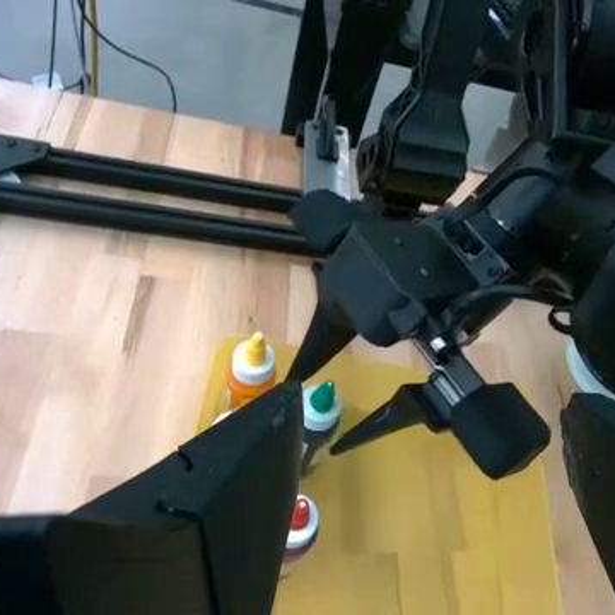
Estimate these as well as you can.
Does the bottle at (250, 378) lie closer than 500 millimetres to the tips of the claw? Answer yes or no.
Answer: yes
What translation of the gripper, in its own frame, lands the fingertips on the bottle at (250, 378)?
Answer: 101 millimetres left, 107 millimetres down and 227 millimetres forward
